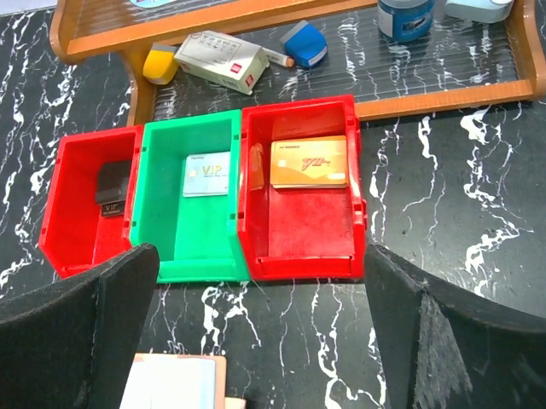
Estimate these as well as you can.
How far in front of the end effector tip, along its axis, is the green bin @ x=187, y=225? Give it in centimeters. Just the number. 20.0
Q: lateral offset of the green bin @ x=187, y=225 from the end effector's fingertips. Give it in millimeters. 102 left
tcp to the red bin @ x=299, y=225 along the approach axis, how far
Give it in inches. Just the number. 6.9
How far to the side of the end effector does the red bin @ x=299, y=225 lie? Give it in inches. 1.4 right
